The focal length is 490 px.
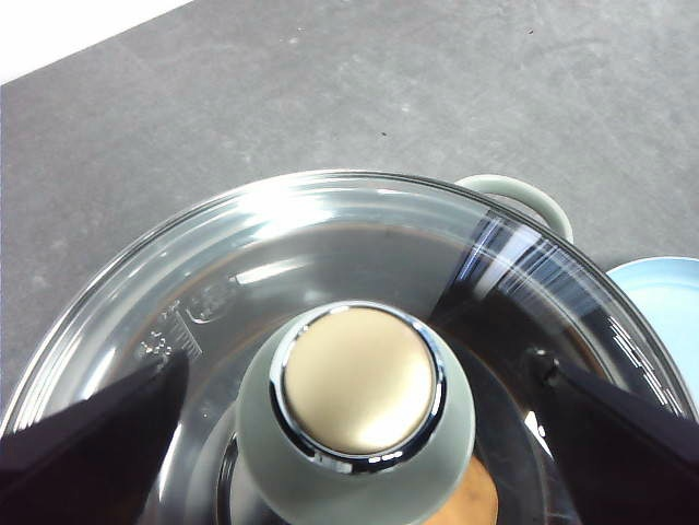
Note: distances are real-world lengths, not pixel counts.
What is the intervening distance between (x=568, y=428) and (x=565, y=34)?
531 mm

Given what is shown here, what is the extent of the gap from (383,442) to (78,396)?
0.14m

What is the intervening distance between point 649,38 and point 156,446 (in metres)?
0.61

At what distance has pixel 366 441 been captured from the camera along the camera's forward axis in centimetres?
12.2

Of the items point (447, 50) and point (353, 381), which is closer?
point (353, 381)

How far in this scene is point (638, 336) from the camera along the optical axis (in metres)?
0.20

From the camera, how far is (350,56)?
19.77 inches

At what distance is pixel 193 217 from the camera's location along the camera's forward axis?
8.66 inches

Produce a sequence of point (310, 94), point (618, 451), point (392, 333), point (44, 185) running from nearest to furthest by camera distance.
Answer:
point (618, 451) → point (392, 333) → point (44, 185) → point (310, 94)

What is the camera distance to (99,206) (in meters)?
0.40

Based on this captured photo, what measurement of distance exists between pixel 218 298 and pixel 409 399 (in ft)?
0.41

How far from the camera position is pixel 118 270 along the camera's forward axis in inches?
8.18

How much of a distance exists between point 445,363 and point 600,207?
0.33 meters

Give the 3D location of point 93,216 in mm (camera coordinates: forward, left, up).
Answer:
(390, 206, 37)

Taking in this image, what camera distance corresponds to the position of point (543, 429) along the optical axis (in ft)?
0.41

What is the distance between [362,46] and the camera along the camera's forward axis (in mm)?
510

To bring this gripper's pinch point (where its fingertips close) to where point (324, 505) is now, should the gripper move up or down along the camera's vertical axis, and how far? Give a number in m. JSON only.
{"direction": "down", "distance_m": 0.038}

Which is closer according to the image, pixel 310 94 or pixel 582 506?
pixel 582 506

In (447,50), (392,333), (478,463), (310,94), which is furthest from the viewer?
(447,50)

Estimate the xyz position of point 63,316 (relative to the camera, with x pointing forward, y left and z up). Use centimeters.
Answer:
(20.0, 11.8, -2.1)

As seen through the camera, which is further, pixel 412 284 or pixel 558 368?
pixel 412 284

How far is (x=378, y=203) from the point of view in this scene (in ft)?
0.76

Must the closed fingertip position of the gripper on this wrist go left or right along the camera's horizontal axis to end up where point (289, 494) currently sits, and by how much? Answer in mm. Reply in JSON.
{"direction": "left", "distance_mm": 18}

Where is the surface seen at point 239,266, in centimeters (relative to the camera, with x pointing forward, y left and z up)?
(22.7, 5.4, -0.1)

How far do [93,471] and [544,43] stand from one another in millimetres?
560

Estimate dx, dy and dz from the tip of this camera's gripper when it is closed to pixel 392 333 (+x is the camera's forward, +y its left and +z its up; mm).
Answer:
(5, -10, 7)

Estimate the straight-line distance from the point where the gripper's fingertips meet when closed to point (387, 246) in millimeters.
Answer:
108
